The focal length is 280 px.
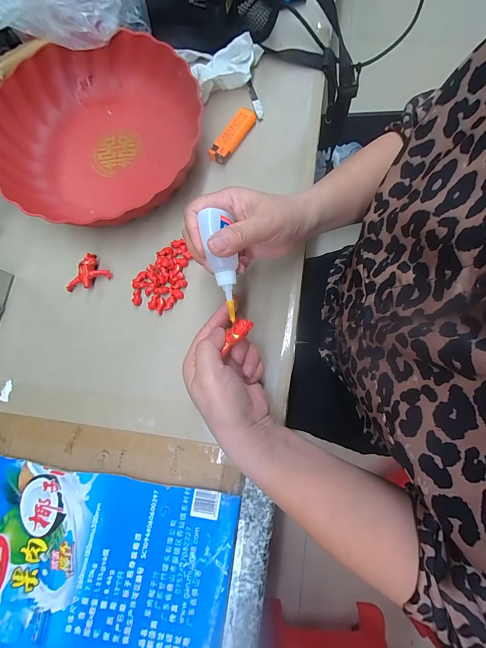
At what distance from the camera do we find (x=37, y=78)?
371 millimetres

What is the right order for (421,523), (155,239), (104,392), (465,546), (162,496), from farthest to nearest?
(155,239), (104,392), (162,496), (421,523), (465,546)

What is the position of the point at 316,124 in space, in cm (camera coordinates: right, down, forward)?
(10.0, -26.3, 35.3)

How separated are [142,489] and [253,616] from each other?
153mm

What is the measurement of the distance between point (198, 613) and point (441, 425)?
266mm

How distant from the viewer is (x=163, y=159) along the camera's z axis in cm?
36.3

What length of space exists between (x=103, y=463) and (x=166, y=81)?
1.468 feet

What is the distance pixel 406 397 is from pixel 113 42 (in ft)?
1.648

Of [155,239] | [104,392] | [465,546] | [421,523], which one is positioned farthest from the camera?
[155,239]

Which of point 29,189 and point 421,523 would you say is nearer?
point 421,523

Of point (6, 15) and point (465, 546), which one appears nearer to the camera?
point (465, 546)

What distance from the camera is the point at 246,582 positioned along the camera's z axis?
0.266 m

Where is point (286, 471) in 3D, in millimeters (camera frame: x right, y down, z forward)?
(38, 119, 226)

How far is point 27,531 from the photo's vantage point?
0.963 ft

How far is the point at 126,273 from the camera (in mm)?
339

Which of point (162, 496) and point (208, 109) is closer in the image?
point (162, 496)

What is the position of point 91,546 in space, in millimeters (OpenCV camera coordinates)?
(-138, 208, 283)

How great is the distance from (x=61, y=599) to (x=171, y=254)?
1.132ft

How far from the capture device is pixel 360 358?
236 millimetres

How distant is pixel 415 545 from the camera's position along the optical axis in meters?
0.209

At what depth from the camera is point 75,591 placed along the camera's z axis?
276 mm

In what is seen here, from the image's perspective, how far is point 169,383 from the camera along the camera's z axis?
0.305 meters

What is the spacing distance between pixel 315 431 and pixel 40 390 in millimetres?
368
